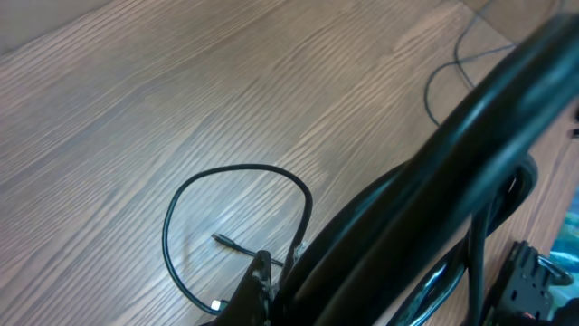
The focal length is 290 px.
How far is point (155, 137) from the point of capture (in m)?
0.412

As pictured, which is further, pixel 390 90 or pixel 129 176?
pixel 390 90

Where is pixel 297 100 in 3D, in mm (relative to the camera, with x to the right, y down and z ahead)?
(11, -103, 479)

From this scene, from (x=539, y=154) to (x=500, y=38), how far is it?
0.889 ft

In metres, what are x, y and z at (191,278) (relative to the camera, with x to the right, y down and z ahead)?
(-0.123, 0.142, 0.363)

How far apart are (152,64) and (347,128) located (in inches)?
12.62

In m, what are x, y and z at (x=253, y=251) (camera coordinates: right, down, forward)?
(-0.048, 0.116, 0.388)

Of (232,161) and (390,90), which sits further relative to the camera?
(390,90)

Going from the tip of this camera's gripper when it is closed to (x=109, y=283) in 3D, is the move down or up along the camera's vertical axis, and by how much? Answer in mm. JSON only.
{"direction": "down", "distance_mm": 108}

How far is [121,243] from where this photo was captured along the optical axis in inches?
14.16

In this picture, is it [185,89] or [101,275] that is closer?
[101,275]

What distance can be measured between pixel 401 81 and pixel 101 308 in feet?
1.844

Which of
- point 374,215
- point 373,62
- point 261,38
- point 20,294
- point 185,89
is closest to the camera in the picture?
point 374,215

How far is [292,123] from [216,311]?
0.923 ft

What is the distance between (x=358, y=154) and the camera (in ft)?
1.536

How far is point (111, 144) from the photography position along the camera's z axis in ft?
1.301

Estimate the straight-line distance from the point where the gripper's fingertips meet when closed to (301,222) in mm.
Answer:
323

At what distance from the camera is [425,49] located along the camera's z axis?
1.897ft

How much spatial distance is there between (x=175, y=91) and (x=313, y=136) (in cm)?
22.0

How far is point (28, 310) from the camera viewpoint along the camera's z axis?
32.0 centimetres

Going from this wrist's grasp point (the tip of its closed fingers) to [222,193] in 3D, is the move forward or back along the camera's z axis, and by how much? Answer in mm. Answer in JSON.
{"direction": "forward", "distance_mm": 309}

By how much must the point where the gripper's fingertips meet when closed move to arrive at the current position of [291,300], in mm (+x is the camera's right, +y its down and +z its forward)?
(1, -1, -24)

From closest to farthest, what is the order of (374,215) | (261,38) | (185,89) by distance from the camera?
(374,215) → (185,89) → (261,38)

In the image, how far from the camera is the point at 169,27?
47.6cm

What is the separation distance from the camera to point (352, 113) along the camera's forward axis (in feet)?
1.613

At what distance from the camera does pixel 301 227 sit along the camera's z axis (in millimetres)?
410

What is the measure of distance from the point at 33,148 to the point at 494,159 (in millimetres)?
488
